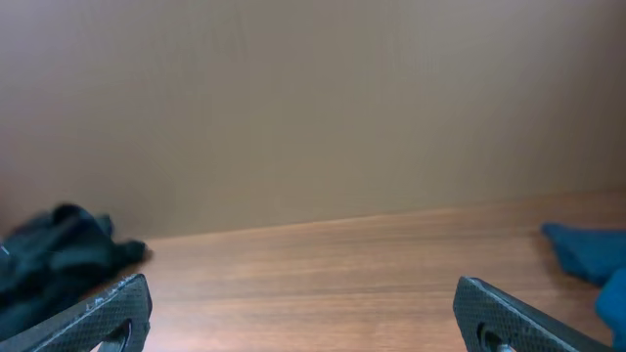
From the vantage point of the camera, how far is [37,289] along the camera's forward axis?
51.9cm

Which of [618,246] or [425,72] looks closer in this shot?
[618,246]

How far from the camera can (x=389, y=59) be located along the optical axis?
52.8cm

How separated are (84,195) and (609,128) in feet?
3.495

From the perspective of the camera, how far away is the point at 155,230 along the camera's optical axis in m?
0.757

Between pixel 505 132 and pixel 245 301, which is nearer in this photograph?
pixel 245 301

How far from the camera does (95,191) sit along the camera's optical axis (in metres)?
0.748

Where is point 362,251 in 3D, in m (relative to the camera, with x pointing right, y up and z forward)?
(0.087, -0.127, 0.525)

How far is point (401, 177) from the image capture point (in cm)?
60.0

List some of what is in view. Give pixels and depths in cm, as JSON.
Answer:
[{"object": "plain wall", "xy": [313, 109], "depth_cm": 58.1}]

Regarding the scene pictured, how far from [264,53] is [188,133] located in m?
0.230

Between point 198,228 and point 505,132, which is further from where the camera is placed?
point 198,228

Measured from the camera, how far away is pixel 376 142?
0.584m

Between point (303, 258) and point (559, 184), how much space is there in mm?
469

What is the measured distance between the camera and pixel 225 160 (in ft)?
2.145

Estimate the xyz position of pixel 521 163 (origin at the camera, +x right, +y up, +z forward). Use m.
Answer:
(0.371, 0.020, 0.551)

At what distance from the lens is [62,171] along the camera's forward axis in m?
0.744

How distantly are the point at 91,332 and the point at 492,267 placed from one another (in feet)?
1.526
